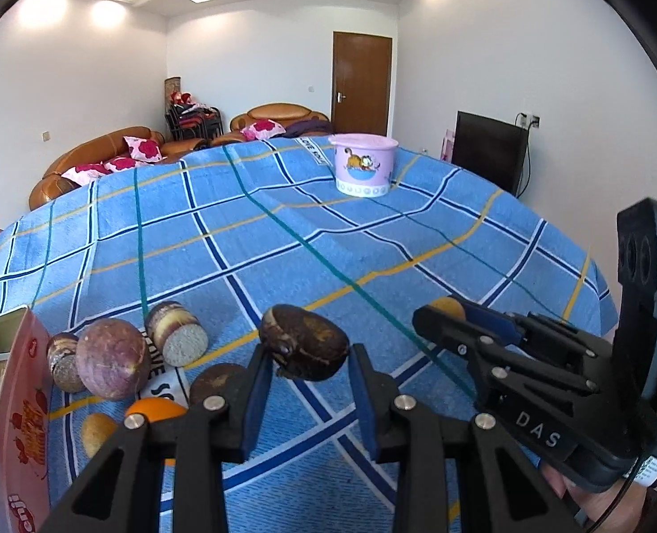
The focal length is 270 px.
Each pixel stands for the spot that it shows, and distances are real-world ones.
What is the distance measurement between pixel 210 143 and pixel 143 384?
12.104 ft

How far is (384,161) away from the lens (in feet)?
1.20

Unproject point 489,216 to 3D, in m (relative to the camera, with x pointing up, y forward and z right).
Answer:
(0.070, 0.313, 0.216)

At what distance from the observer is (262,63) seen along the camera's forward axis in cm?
313.0

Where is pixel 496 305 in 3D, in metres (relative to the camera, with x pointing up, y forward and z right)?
(-0.032, 0.207, 0.150)

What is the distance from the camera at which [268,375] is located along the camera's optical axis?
0.10 m

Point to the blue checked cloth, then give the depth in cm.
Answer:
[272, 245], 26.0 cm

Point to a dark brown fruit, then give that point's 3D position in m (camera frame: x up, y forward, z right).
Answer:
(304,348), at (-0.031, 0.099, -0.009)

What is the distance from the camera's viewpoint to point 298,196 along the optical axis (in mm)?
366

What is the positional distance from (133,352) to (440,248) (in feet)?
0.95

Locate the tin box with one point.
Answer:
[20, 423]

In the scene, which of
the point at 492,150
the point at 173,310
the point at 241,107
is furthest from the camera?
the point at 241,107

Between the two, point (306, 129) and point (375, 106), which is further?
point (375, 106)

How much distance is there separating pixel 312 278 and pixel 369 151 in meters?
0.23

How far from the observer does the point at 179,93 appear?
2949 millimetres

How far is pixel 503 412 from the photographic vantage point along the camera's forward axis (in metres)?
0.07

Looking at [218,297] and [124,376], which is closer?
[124,376]

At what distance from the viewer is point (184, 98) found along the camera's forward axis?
300.6 centimetres

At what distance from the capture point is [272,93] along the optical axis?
341.8 cm

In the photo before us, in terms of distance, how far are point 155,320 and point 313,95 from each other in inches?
168.38
